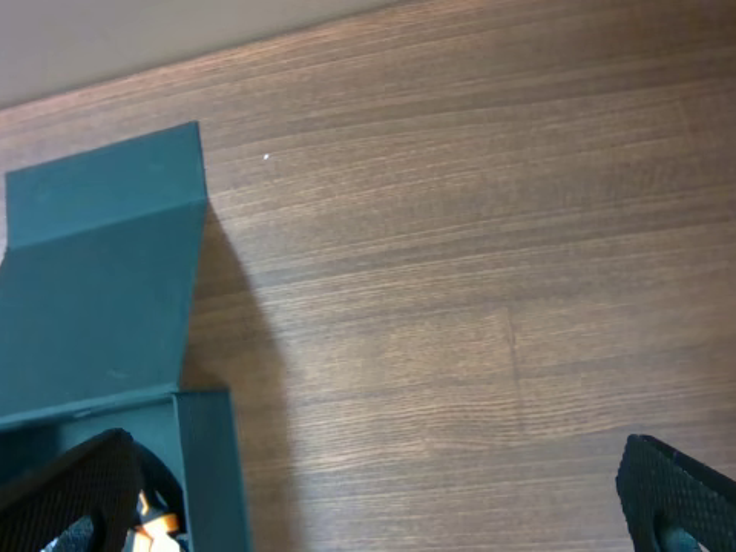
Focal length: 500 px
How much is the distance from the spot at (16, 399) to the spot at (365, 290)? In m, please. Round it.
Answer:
0.27
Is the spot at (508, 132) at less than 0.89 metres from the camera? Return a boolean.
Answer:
True
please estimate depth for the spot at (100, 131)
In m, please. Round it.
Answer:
0.48
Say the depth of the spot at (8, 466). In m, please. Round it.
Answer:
0.41
